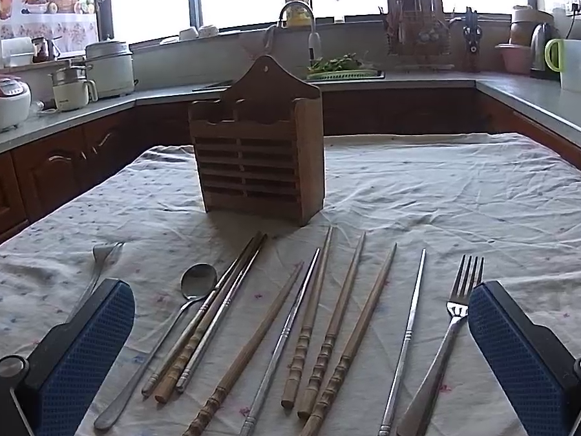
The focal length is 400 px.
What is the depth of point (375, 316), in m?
0.273
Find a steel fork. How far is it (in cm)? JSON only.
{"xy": [415, 421], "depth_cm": 17.6}
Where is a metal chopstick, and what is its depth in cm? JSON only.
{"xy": [408, 333], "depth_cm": 24.6}
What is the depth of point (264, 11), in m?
2.163
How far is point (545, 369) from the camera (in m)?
0.064
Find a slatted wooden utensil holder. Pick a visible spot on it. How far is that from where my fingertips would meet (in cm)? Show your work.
Where the fingertips would meet: pixel (303, 275), depth ~ 12.9 cm
Slatted wooden utensil holder: pixel (257, 140), depth ~ 43.0 cm
Forward = object depth - fingertip depth = 43.0 - 12.9 = 30.1 cm
Right of the fingertips ~ -4.7 cm
Down from the fingertips ~ -6.4 cm
Distance = sqrt(forward**2 + right**2 + down**2) = sqrt(30.1**2 + (-4.7)**2 + (-6.4)**2) = 31.1 cm
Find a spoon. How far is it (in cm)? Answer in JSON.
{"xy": [200, 277], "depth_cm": 32.6}
